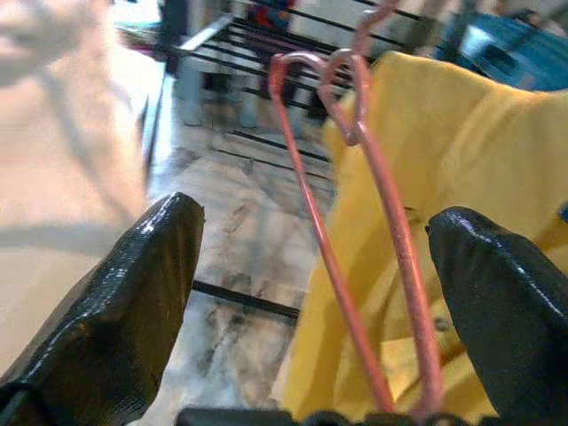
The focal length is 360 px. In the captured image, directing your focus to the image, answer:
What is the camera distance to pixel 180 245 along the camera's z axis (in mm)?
84

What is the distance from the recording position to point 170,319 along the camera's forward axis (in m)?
0.079

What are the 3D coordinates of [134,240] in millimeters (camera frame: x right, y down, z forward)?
(-30, 6, 72)

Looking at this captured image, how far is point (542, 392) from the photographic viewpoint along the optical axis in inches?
2.50

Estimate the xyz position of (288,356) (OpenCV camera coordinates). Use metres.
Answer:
(0.011, 0.340, 0.849)

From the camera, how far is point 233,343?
2.756 ft

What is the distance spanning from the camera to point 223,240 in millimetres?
1042

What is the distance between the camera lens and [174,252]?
0.080 m

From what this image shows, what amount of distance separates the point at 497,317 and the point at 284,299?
0.896 meters

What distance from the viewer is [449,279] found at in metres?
0.094

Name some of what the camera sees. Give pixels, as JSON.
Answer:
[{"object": "hook", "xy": [334, 100]}, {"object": "pink wire hanger", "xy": [403, 237]}]

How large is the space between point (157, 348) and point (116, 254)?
0.021 meters

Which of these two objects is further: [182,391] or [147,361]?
[182,391]

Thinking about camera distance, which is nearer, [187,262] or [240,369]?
[187,262]

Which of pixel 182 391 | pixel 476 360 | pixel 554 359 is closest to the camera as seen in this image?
pixel 554 359

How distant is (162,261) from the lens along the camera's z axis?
2.86 inches

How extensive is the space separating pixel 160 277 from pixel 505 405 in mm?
73

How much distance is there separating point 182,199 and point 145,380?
42 millimetres
